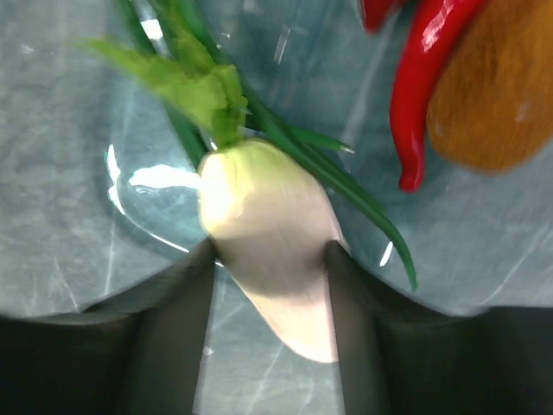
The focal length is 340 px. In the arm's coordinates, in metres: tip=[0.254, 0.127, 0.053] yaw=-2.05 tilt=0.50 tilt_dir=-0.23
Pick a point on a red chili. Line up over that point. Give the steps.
Red chili: at (442, 21)
Where the gripper would land: (271, 247)
Gap right in the image ≈ 0.063 m
Gap up in the image ≈ 0.090 m
Image right, in the arm's axes = (cos(yaw), sin(yaw)) = (cos(-2.05), sin(-2.05)) = (-0.461, -0.887)
Image up, in the arm's axes = (-sin(yaw), cos(yaw)) = (0.887, -0.461)
Move = gap right · image right + gap up · image up = 0.063 · (-0.461, -0.887) + 0.090 · (0.887, -0.461) = (0.051, -0.097) m
Goal = tip + move = (0.254, 0.127) + (0.051, -0.097) = (0.305, 0.030) m
Length of the move = √(0.051² + (-0.097)²) = 0.110 m
Already lined up (within 0.02 m)? 0.110 ≥ 0.02, so no
